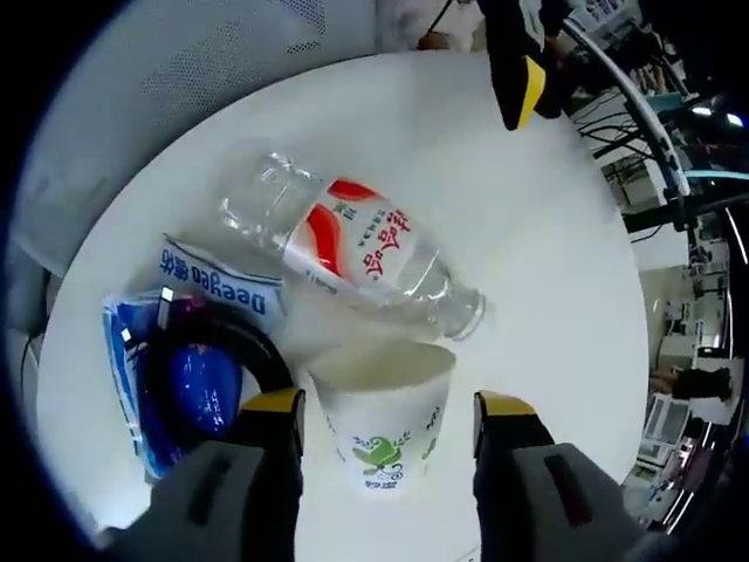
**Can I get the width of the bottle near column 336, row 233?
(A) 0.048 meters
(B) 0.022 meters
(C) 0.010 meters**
A

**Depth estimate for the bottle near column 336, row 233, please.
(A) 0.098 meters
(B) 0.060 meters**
A

